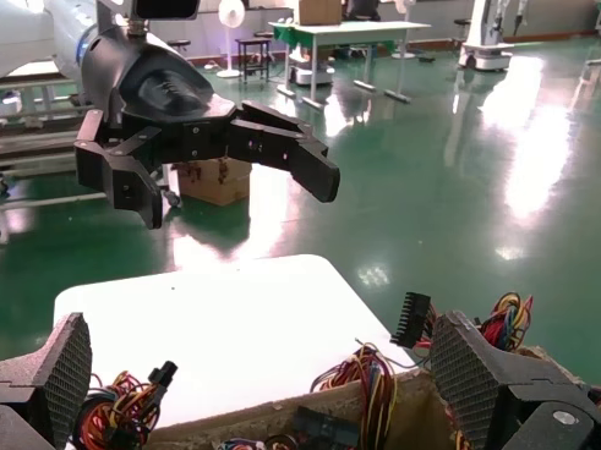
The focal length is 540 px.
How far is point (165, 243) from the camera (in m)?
2.898
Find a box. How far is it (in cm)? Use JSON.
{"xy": [214, 177], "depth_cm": 318.9}
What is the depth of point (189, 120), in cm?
34.4
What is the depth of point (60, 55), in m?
0.523
